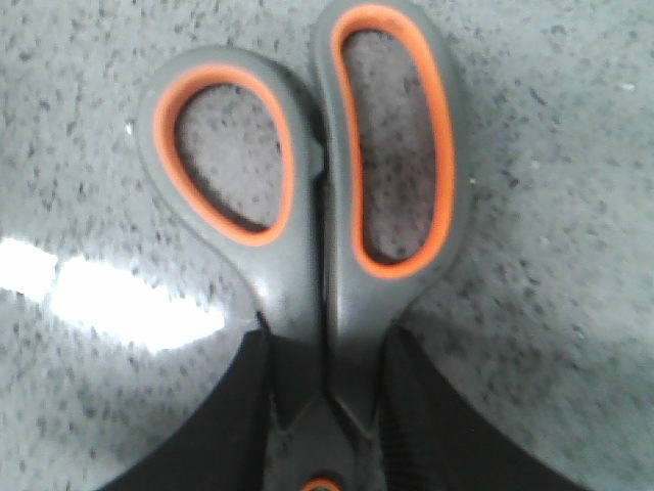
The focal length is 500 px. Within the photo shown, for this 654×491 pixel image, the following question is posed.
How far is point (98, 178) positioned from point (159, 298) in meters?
0.034

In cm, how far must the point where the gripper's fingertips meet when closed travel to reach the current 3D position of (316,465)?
2.5

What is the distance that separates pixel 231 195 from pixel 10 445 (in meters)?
0.083

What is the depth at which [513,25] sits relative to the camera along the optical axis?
0.443ft

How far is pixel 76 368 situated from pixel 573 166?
140mm

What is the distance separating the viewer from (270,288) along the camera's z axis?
0.114m

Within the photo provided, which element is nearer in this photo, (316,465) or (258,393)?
(258,393)

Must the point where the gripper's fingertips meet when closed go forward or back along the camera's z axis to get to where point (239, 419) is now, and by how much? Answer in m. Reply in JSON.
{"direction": "back", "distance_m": 0.039}

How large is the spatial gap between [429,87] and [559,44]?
39 millimetres

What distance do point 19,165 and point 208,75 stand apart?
2.06 inches

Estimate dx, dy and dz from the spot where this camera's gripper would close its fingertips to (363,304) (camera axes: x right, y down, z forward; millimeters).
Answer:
(7, -16, -6)

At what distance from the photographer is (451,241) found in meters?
0.124

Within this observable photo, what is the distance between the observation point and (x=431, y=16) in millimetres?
132

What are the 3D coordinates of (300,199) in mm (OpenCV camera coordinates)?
(-7, -8, 118)

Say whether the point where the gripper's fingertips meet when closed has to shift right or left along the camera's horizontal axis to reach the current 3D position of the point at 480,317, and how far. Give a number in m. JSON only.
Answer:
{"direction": "right", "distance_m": 0.040}

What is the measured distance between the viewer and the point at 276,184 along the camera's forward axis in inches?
5.04

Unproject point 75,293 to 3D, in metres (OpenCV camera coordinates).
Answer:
(-0.064, 0.015, 0.126)

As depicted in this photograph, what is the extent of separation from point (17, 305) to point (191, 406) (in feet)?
0.163

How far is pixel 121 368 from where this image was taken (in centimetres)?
12.7

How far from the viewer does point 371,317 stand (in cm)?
11.1

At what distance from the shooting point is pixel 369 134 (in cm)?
13.0

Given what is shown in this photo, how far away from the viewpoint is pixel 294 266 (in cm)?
11.4

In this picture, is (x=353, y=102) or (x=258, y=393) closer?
(x=258, y=393)

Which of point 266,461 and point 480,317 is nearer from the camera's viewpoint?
point 266,461

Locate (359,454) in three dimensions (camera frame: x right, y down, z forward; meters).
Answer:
(0.007, 0.055, 0.126)
